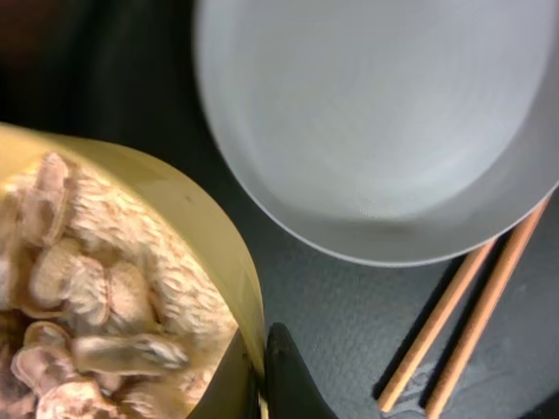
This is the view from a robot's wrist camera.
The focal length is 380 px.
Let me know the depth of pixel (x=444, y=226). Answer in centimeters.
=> 19.2 cm
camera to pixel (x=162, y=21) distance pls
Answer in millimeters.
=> 160 mm
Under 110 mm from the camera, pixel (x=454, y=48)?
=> Nope
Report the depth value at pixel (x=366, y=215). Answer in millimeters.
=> 193 mm
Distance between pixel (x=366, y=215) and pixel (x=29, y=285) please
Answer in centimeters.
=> 14.8 cm
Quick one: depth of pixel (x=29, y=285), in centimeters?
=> 12.7 cm
